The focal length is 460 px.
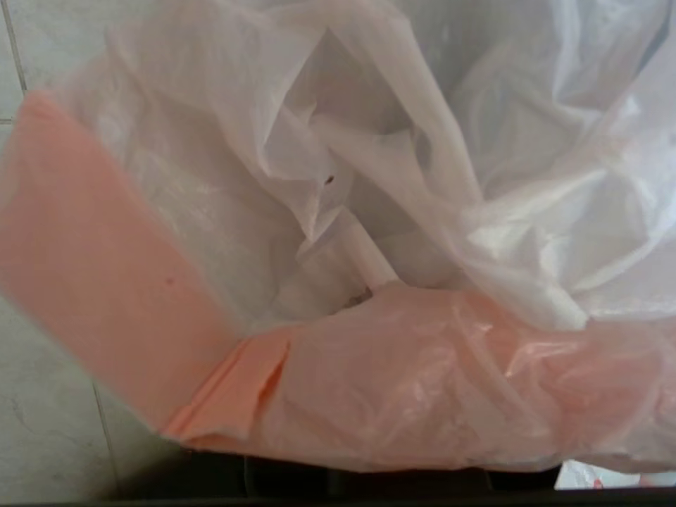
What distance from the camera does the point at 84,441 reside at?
0.463 m

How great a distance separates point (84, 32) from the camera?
27.8 cm

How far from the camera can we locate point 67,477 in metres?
0.483

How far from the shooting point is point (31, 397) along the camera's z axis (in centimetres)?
40.9

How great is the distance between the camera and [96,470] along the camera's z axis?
496 mm

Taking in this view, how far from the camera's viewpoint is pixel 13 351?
0.378 metres

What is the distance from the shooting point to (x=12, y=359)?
0.382 metres

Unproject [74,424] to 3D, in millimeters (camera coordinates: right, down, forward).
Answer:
(-266, 172, 446)

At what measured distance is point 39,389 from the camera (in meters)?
0.407

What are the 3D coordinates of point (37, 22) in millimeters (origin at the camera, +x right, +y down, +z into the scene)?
(-179, -138, 266)

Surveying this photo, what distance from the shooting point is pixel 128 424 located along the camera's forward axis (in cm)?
47.5
